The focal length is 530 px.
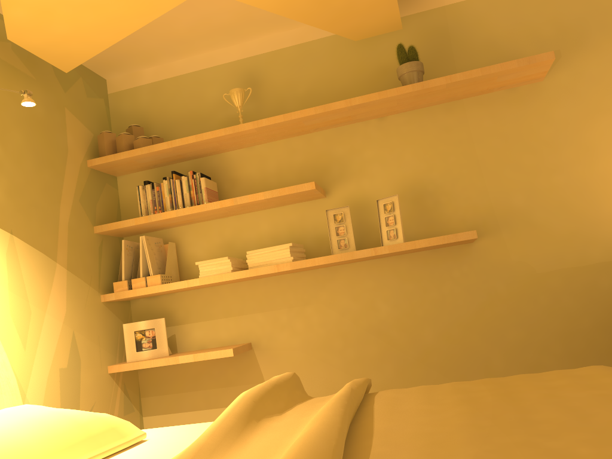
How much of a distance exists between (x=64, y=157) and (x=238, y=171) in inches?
38.2

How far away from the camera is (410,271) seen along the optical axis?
2937mm

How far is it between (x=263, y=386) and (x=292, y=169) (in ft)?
5.56

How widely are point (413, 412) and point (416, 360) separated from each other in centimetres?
153

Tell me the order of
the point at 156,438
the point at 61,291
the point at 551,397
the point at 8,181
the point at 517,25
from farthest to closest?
1. the point at 517,25
2. the point at 61,291
3. the point at 8,181
4. the point at 156,438
5. the point at 551,397

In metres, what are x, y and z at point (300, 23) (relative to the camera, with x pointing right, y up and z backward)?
(-0.03, 1.24, -3.18)

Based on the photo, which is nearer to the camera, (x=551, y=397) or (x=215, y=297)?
(x=551, y=397)

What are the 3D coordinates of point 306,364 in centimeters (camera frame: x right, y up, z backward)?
(1, -77, -302)

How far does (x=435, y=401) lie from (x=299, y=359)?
1604 millimetres

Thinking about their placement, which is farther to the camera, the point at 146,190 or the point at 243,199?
the point at 146,190

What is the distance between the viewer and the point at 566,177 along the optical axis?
2800 mm

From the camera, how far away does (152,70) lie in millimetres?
3434

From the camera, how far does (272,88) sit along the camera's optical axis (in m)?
3.23

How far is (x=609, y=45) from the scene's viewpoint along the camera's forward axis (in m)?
2.81

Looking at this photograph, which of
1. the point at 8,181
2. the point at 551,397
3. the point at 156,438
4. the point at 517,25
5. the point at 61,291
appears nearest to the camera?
the point at 551,397

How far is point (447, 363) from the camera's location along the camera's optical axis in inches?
112

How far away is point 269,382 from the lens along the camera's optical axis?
1746 mm

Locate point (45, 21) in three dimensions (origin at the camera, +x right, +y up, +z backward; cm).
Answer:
(-116, 92, -235)

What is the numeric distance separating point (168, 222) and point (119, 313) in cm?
63

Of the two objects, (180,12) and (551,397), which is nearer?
(551,397)

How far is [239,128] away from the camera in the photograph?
2927 mm

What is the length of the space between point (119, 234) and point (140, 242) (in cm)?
27

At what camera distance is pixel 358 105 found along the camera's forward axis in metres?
2.81
